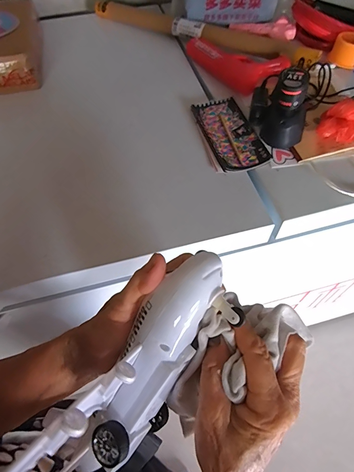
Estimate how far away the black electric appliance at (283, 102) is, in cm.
52.2
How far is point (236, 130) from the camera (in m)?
0.55
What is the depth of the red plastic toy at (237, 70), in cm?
65.4
